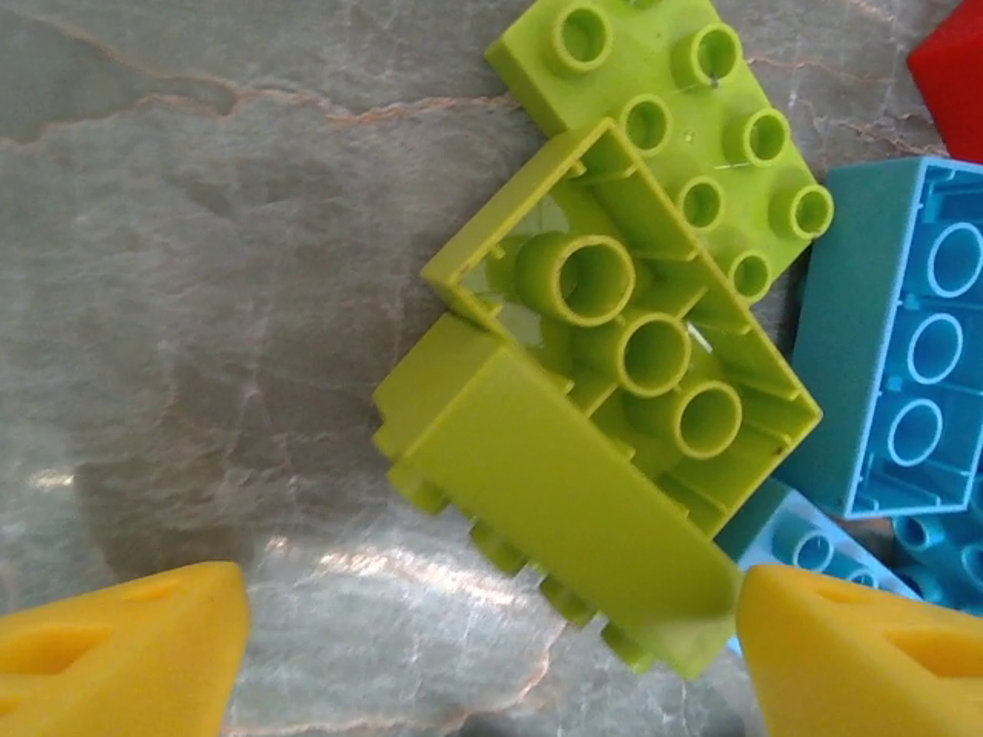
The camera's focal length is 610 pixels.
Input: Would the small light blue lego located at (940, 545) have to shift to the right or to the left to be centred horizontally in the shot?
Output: left
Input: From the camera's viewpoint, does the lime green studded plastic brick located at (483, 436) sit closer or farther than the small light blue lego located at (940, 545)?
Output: closer
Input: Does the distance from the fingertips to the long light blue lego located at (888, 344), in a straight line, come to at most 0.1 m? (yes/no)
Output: yes
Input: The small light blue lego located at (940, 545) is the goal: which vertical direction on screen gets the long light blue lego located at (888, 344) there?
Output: down
